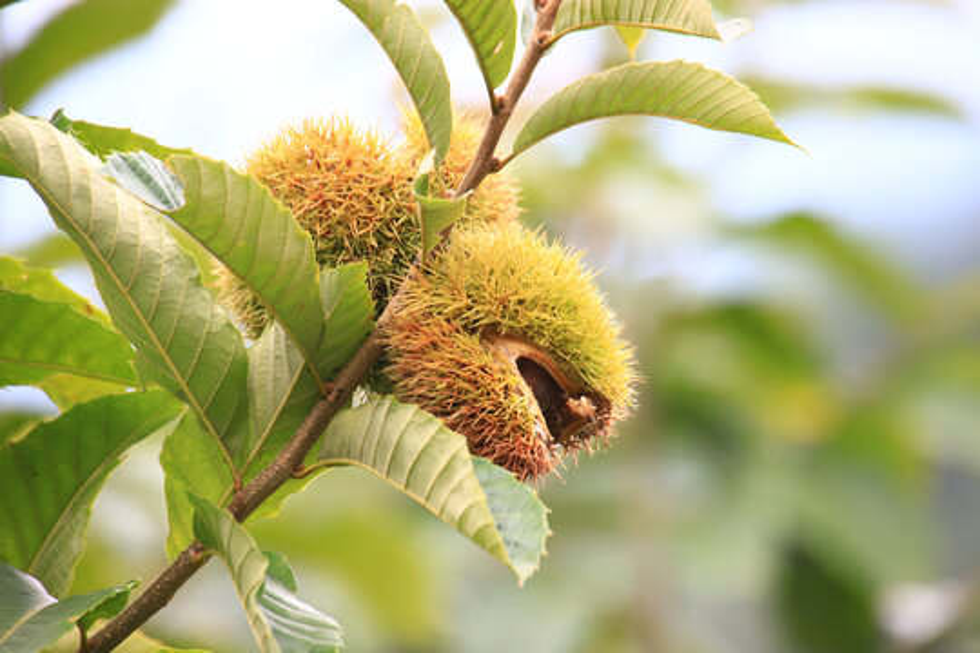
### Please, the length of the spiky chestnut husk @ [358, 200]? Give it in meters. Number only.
0.084

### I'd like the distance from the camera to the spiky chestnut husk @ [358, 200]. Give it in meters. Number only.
0.437

